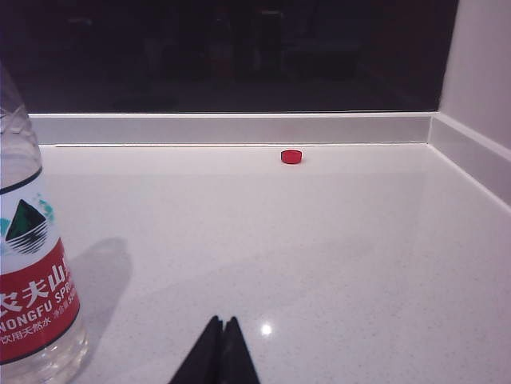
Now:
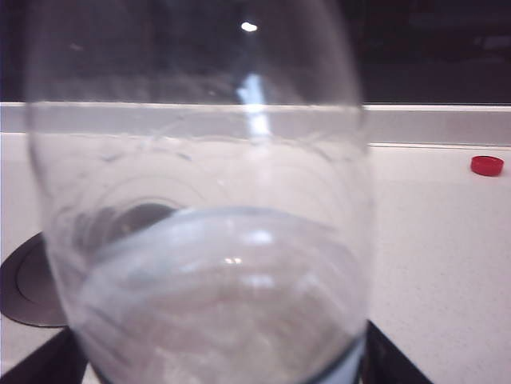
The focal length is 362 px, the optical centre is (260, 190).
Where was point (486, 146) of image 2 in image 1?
[304, 143]
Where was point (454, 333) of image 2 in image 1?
[216, 257]
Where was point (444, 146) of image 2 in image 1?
[274, 144]
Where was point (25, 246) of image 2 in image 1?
out of view
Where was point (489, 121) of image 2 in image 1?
[303, 124]
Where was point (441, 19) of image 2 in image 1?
[260, 46]
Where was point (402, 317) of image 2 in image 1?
[186, 252]
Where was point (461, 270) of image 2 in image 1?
[241, 223]
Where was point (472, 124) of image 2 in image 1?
[291, 127]
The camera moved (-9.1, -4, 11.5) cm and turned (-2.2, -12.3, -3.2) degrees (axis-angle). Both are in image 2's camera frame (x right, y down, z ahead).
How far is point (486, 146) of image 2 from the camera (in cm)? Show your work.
In image 1: (304, 143)
Lens distortion: small
Corrected for the turn = (304, 143) rotated by (2.2, 12.3, 3.2) degrees = (390, 131)
Shift in x = 390 - 486 = -96 px
Pixels from centre = 390 - 260 = 130 px
Depth = (focal length · move right - pixels from centre · move ahead) / shift = (362 · (-9.1) - 130 · 11.5) / (-96) = (-3294.2 - 1495) / (-96) = -4789.2 / (-96) = 49.9 cm
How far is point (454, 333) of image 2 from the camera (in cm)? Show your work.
In image 1: (216, 257)
Lens distortion: small
Corrected for the turn = (216, 257) rotated by (2.2, 12.3, 3.2) degrees = (291, 242)
Shift in x = 291 - 454 = -163 px
Pixels from centre = 291 - 260 = 31 px
Depth = (focal length · move right - pixels from centre · move ahead) / shift = (362 · (-9.1) - 31 · 11.5) / (-163) = (-3294.2 - 356.5) / (-163) = -3650.7 / (-163) = 22.4 cm
